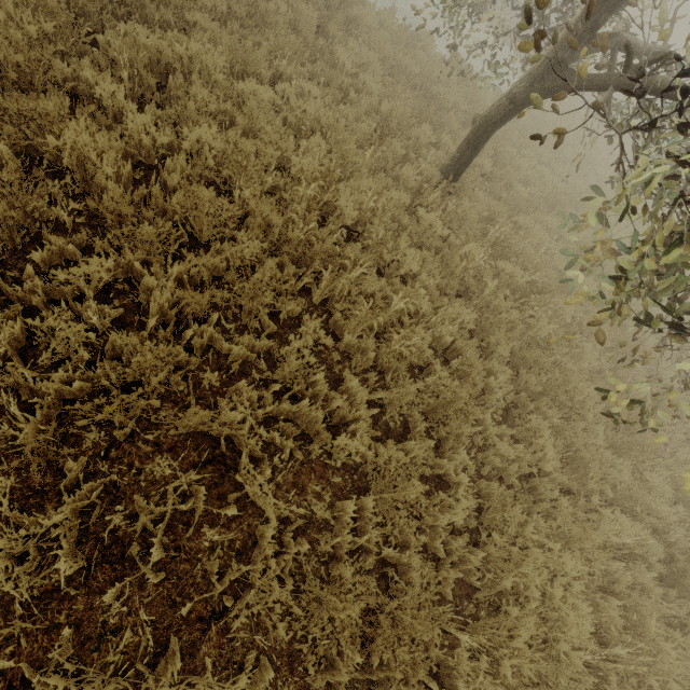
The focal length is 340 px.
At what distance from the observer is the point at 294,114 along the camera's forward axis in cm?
569

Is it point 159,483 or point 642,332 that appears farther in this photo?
point 642,332

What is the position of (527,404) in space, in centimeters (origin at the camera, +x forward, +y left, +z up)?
(518, -274, -90)

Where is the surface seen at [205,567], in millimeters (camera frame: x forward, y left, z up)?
(2660, 1077, -1717)

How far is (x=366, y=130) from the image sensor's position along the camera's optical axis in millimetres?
6480

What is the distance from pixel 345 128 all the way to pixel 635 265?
198 inches

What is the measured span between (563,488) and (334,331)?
3956mm

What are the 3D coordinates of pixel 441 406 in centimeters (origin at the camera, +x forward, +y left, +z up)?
(418, -117, -75)

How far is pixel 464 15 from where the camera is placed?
283 inches

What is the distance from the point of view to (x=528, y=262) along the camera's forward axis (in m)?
6.75

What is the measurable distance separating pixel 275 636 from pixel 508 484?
3.24 m

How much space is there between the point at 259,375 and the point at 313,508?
1.31 m

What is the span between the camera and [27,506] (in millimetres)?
2373

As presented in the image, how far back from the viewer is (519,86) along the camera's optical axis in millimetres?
5301

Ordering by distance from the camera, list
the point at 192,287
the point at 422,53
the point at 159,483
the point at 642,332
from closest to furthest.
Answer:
the point at 159,483, the point at 192,287, the point at 642,332, the point at 422,53

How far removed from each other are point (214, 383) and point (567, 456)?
5.18 metres

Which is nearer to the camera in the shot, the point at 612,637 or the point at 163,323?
the point at 163,323

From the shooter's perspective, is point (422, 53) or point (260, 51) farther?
point (422, 53)

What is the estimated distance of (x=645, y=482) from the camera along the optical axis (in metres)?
5.44

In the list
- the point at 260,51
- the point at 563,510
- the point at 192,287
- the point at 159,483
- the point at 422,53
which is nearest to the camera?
the point at 159,483

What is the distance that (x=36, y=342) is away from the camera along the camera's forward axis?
270 centimetres

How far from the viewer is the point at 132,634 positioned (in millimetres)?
2246

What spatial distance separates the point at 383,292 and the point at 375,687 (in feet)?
13.0
